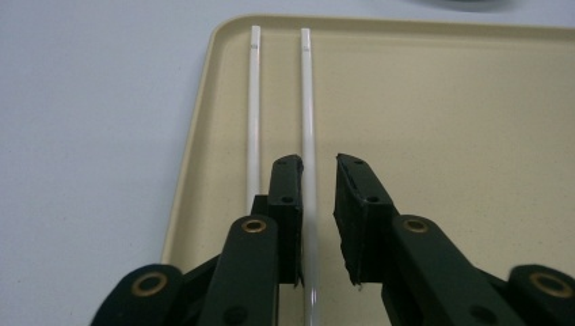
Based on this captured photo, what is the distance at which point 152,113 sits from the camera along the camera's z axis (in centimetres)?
16.5

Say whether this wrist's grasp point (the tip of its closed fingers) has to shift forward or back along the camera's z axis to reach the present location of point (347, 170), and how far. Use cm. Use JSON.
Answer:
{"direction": "back", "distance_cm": 2.6}

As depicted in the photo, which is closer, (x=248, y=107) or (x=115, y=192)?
(x=115, y=192)

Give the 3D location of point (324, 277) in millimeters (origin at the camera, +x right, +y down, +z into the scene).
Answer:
(14, 43, 110)

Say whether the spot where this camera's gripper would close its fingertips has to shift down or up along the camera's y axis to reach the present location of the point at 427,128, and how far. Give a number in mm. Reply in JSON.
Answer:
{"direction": "up", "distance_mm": 27}

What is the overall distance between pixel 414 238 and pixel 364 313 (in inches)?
2.20

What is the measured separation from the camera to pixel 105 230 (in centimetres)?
12.0

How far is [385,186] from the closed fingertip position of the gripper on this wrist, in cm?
4.7

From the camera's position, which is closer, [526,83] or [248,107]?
[248,107]

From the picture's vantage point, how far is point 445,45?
0.23 metres

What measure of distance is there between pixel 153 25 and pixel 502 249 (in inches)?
10.31

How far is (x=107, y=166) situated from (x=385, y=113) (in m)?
0.15

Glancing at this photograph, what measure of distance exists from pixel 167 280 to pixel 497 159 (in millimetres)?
171

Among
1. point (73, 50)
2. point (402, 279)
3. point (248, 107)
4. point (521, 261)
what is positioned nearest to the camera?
point (402, 279)

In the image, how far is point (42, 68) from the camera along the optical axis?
0.18m

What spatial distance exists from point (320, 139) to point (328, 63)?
72mm

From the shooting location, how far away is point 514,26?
0.765 ft

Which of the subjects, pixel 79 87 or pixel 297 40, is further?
pixel 297 40

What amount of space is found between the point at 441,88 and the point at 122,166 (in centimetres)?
19.5

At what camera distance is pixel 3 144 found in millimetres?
144

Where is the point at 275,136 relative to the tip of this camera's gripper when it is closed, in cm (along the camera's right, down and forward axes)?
(-1.6, -2.2, 4.3)

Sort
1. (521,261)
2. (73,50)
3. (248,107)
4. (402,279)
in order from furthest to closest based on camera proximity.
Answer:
(73,50) → (248,107) → (521,261) → (402,279)

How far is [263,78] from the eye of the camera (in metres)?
0.19

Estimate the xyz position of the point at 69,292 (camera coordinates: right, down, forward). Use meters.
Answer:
(-0.078, 0.046, 0.105)

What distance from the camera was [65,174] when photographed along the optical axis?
0.14 metres

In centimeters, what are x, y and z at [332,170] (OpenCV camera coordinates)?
(2.2, 0.4, 14.4)

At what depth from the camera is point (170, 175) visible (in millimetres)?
139
